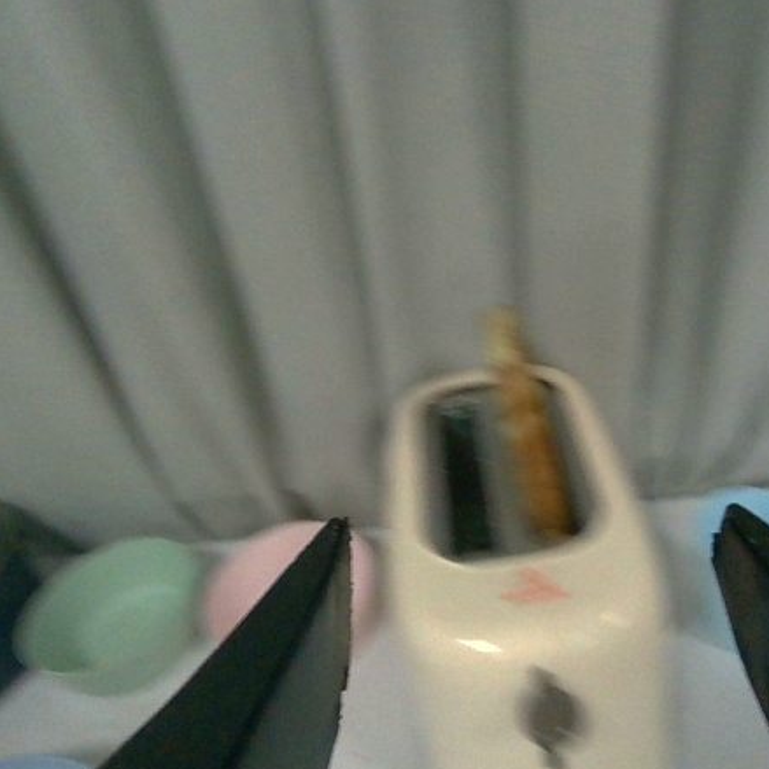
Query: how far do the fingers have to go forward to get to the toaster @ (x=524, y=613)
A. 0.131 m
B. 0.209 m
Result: A
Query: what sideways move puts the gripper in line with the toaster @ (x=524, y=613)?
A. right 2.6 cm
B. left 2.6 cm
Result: A
